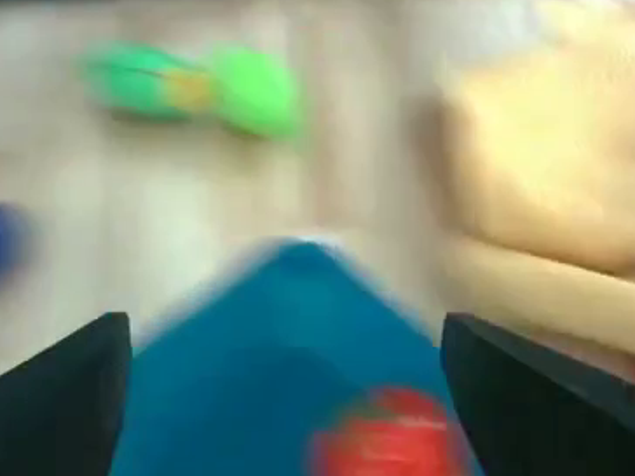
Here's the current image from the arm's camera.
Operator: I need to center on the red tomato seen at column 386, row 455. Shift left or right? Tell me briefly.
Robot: Should be right.
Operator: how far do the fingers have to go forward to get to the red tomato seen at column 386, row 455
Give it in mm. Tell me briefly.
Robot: About 59 mm.
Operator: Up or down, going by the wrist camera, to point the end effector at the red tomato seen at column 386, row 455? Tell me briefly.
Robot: Down, toward the red tomato seen at column 386, row 455.
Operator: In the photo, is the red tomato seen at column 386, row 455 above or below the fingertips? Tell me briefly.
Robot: In the photo, the red tomato seen at column 386, row 455 is below the fingertips.
